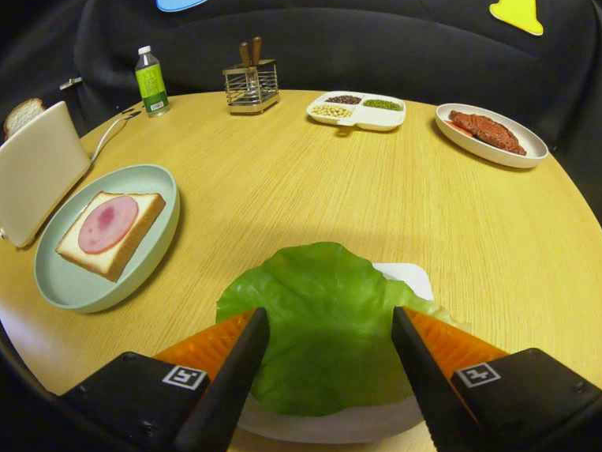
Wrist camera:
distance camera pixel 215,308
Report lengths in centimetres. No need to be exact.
Roughly 16 centimetres

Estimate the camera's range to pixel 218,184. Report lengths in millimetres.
Roughly 274 millimetres

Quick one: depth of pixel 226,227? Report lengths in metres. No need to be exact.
Roughly 0.22 metres

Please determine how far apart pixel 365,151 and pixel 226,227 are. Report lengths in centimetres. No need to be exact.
Roughly 20 centimetres

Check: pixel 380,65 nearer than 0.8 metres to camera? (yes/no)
Yes

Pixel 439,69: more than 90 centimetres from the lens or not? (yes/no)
No

